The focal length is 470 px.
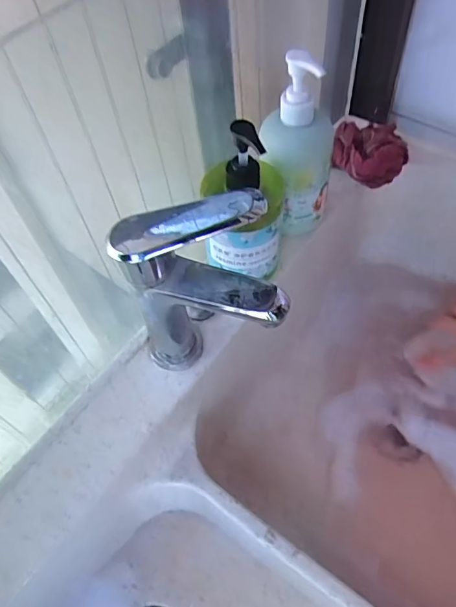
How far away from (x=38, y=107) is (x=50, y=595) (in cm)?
46.7

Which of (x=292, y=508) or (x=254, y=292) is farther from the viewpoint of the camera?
(x=292, y=508)

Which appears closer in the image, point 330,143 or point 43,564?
point 43,564

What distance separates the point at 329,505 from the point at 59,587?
29.2 centimetres

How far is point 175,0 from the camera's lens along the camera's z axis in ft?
1.70

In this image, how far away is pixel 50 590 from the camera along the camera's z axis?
0.41 m

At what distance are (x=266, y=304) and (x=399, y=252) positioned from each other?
1.279 feet

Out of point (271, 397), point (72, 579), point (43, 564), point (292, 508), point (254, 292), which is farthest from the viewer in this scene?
point (271, 397)

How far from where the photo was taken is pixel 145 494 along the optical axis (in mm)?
465

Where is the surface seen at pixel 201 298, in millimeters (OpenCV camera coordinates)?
(-19, -4, 348)

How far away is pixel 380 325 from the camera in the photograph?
659mm

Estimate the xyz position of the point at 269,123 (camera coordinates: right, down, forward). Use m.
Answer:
(0.040, -0.173, 0.456)

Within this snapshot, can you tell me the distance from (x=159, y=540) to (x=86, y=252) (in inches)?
13.57

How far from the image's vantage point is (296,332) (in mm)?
640

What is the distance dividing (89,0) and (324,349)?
0.48 metres

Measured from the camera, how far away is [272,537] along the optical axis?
42.7 cm

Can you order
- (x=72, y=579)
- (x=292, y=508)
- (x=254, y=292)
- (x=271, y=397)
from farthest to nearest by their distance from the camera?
(x=271, y=397), (x=292, y=508), (x=72, y=579), (x=254, y=292)

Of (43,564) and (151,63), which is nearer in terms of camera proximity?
(43,564)

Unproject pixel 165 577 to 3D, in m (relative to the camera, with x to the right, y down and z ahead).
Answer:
(-0.061, 0.268, 0.462)

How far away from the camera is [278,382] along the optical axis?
626mm

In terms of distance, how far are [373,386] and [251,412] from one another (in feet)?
0.55

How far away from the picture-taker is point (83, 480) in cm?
40.3

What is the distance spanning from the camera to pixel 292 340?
639mm
